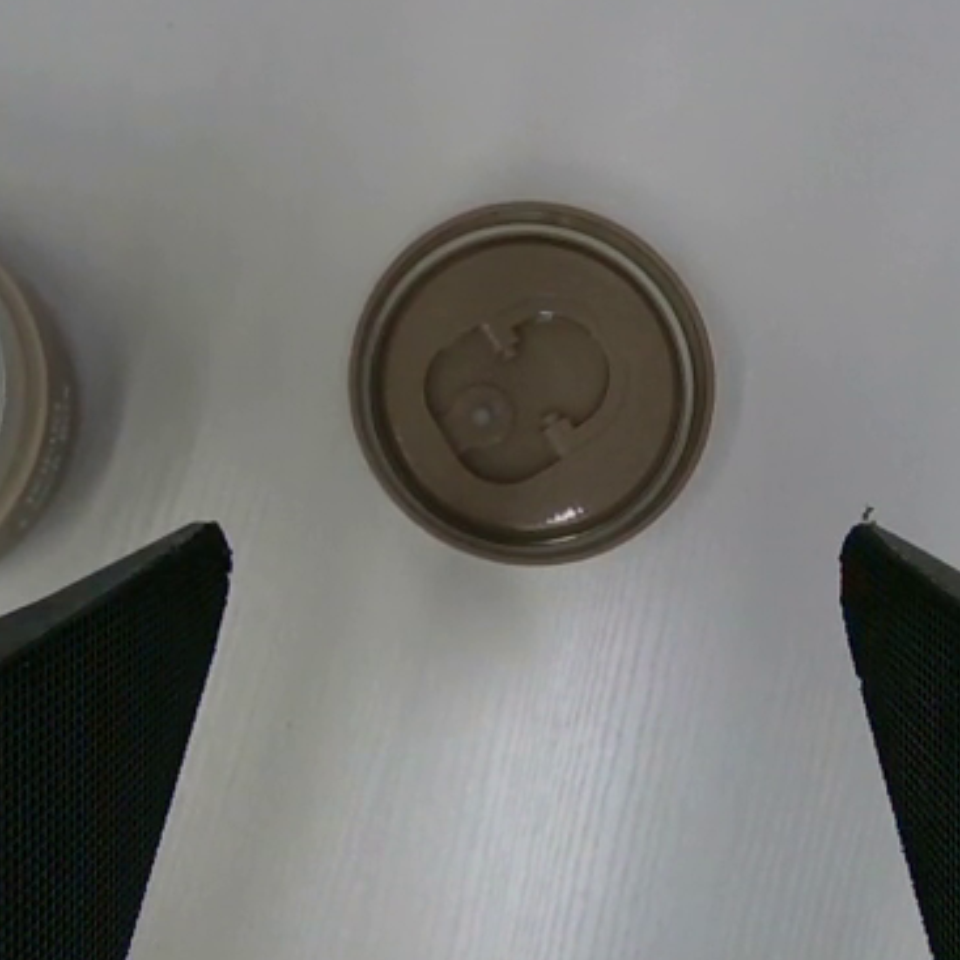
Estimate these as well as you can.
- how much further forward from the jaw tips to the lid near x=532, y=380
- It's 14.0 cm.
